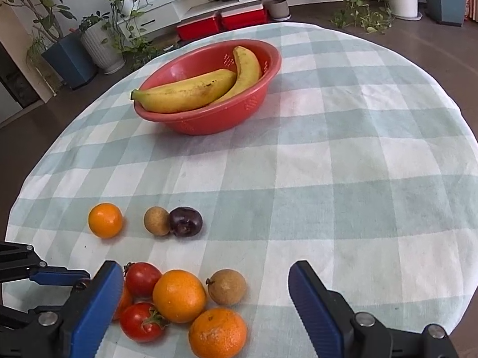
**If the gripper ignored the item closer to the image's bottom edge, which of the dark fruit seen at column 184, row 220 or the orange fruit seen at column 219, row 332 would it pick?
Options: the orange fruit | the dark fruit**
the dark fruit

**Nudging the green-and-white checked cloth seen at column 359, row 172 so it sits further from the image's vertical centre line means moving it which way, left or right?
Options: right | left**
right

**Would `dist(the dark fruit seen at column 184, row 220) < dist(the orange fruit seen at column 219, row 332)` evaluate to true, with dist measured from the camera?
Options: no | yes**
no

